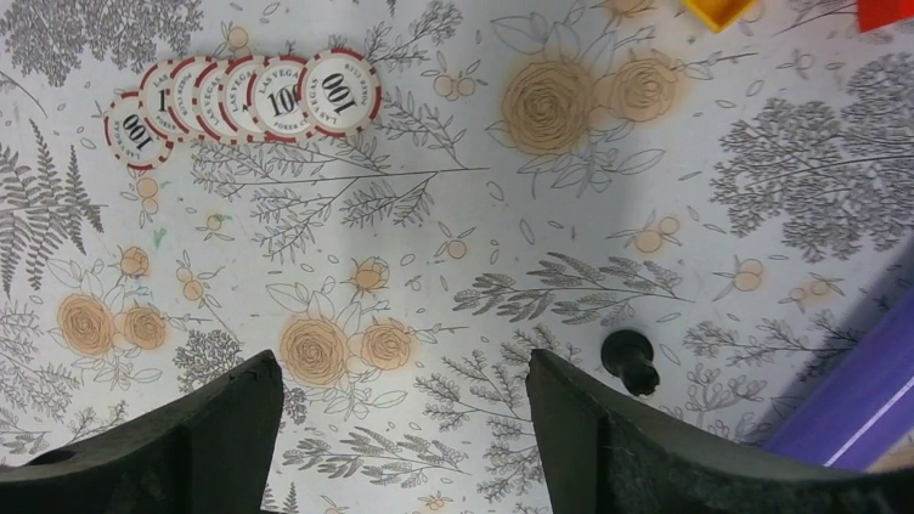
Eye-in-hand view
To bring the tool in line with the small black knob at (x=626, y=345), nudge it right.
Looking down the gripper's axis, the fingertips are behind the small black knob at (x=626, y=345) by 6 centimeters.
